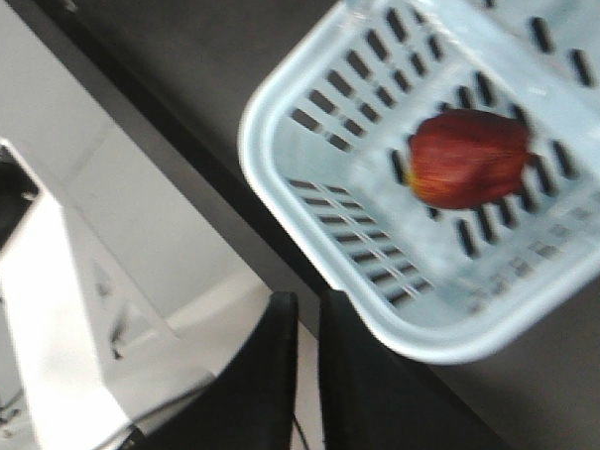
Question: I'd like to know which is nearer the camera: point (x=37, y=249) or point (x=326, y=109).
Answer: Point (x=326, y=109).

Question: Report the depth value at point (x=41, y=5). Answer in meters.
Answer: About 0.559 m.

Question: Depth to point (x=452, y=95), please. Answer in meters.
Answer: About 0.363 m.

